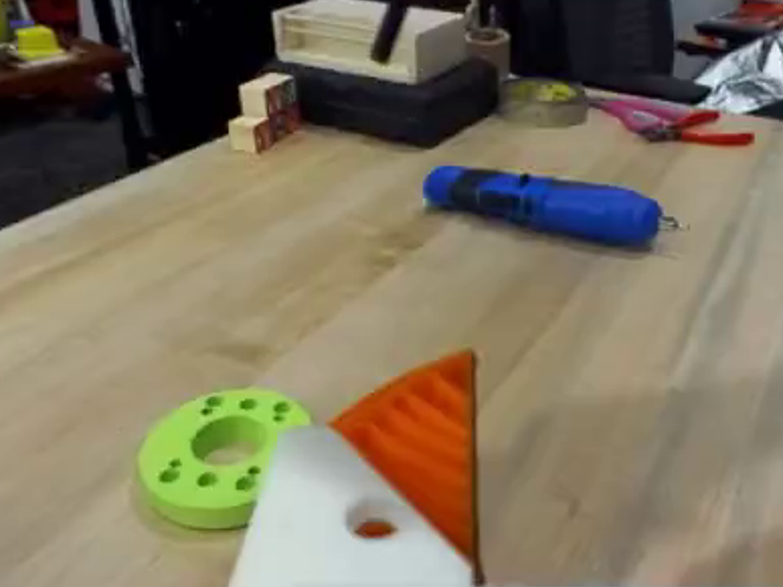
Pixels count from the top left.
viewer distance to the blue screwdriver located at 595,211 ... 59 centimeters
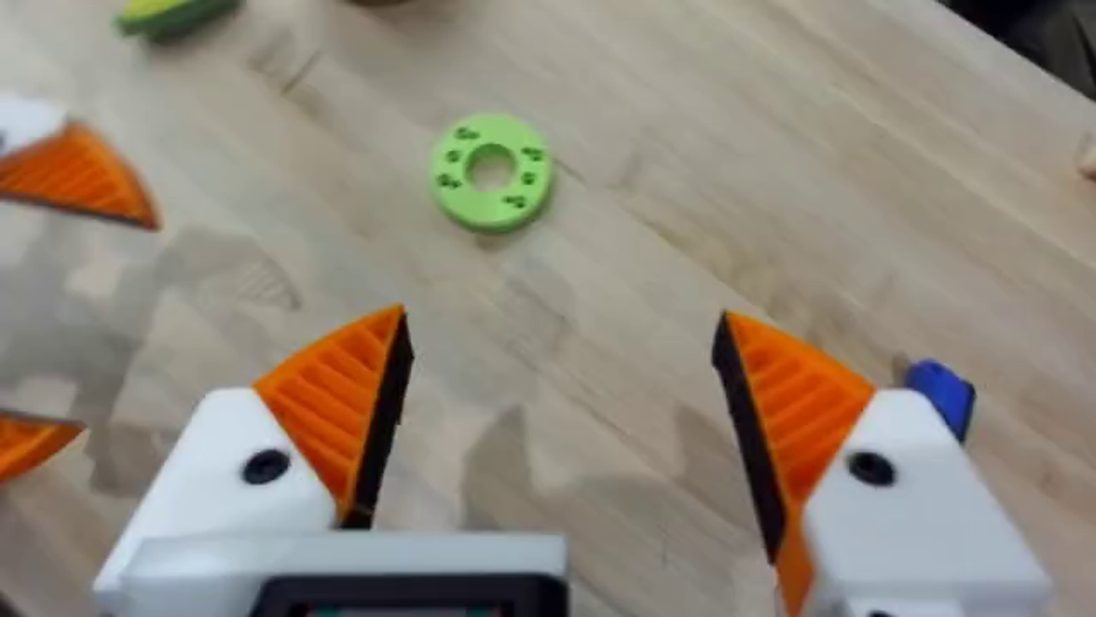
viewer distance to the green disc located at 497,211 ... 45 centimeters
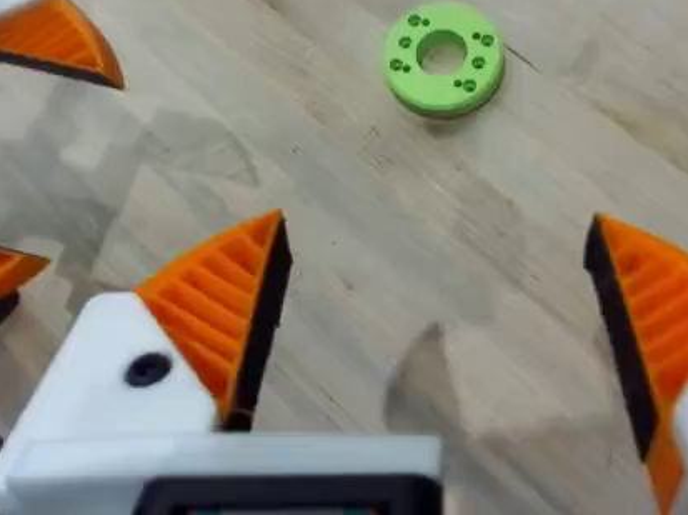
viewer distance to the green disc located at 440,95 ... 44 centimeters
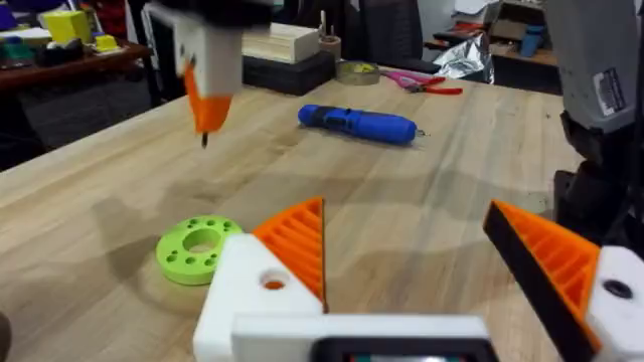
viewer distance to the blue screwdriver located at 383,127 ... 59 centimeters
